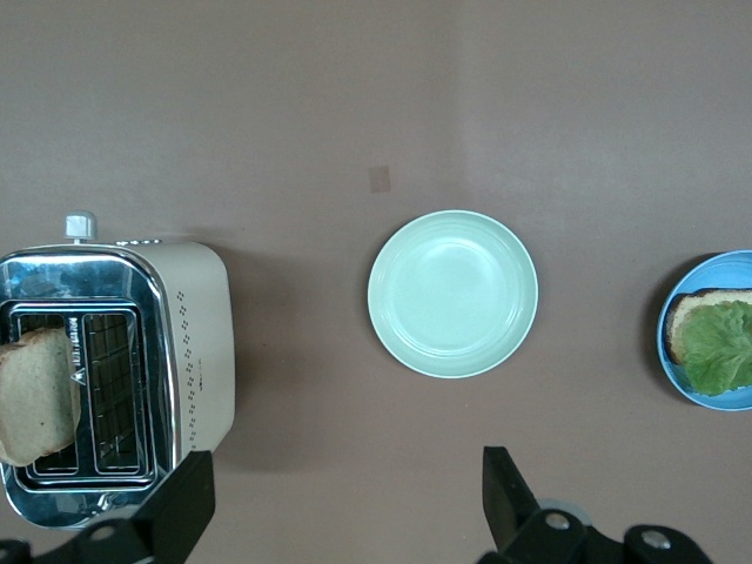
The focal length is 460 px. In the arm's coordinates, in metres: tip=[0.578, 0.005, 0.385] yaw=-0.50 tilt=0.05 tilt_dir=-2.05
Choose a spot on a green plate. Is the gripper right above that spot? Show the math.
Green plate: pixel (452, 284)
Going straight down, the gripper lands at: (370, 296)
Error right in the picture ≈ 0.098 m
Error up in the picture ≈ 0.010 m
Picture right, in the arm's axes = (cos(yaw), sin(yaw)) = (cos(-0.50), sin(-0.50)) = (0.878, -0.479)
Picture up, in the arm's axes = (-sin(yaw), cos(yaw)) = (0.479, 0.878)
Move = error right * picture right + error up * picture up = 0.098 * (0.878, -0.479) + 0.010 * (0.479, 0.878) = (0.091, -0.038) m
New position = tip + move = (0.578, 0.005) + (0.091, -0.038) = (0.669, -0.033) m
Length of the move = sqrt(0.091^2 + (-0.038)^2) = 0.099 m
Lined up (within 0.02 m)? 0.099 >= 0.02, so no
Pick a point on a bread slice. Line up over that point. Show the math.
Bread slice: pixel (40, 398)
Going straight down, the gripper lands at: (370, 296)
Error right in the picture ≈ -0.267 m
Error up in the picture ≈ -0.052 m
Picture right, in the arm's axes = (cos(yaw), sin(yaw)) = (cos(-0.50), sin(-0.50)) = (0.878, -0.479)
Picture up, in the arm's axes = (-sin(yaw), cos(yaw)) = (0.479, 0.878)
Move = error right * picture right + error up * picture up = -0.267 * (0.878, -0.479) + (-0.052) * (0.479, 0.878) = (-0.259, 0.082) m
New position = tip + move = (0.578, 0.005) + (-0.259, 0.082) = (0.319, 0.087) m
Length of the move = sqrt((-0.259)^2 + 0.082^2) = 0.272 m
Lined up before the move (within 0.02 m)? 0.272 >= 0.02, so no
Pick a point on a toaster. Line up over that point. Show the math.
Toaster: pixel (142, 304)
Going straight down, the gripper lands at: (370, 296)
Error right in the picture ≈ -0.182 m
Error up in the picture ≈ 0.022 m
Picture right, in the arm's axes = (cos(yaw), sin(yaw)) = (cos(-0.50), sin(-0.50)) = (0.878, -0.479)
Picture up, in the arm's axes = (-sin(yaw), cos(yaw)) = (0.479, 0.878)
Move = error right * picture right + error up * picture up = -0.182 * (0.878, -0.479) + 0.022 * (0.479, 0.878) = (-0.149, 0.106) m
New position = tip + move = (0.578, 0.005) + (-0.149, 0.106) = (0.429, 0.111) m
Length of the move = sqrt((-0.149)^2 + 0.106^2) = 0.183 m
Lined up before the move (within 0.02 m)? 0.183 >= 0.02, so no
